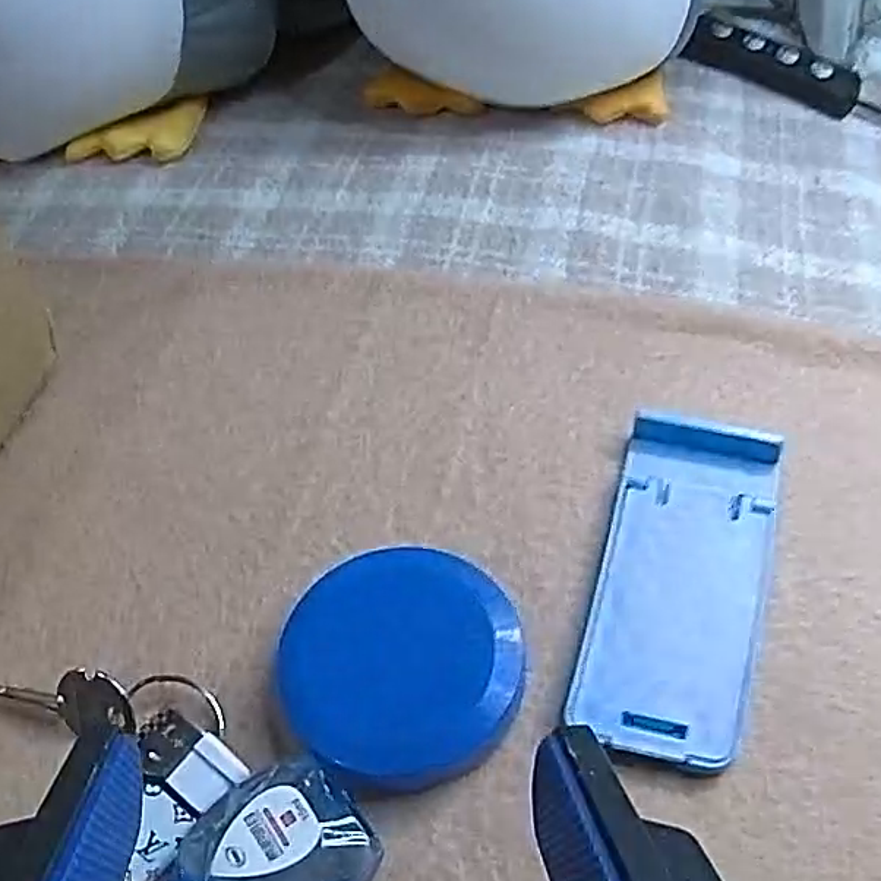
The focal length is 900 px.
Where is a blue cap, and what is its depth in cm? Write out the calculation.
Position in the image: (398, 668)
Edge pixels: (277, 669), (524, 669)
Span in the image = 524 - 277 = 247 px
Actual span ≈ 4.9 cm
Distance = focal length * actual span / span in the image = 900 * 4.9 / 247 = 17.9 cm
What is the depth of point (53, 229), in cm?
30.2
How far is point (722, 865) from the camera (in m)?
0.15
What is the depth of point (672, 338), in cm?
21.7
